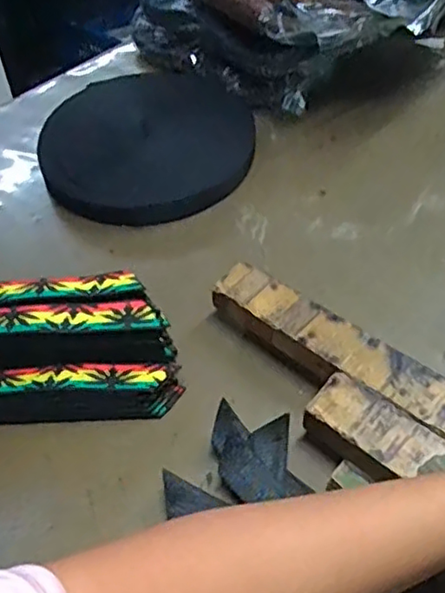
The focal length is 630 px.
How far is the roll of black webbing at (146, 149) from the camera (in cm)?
63.6
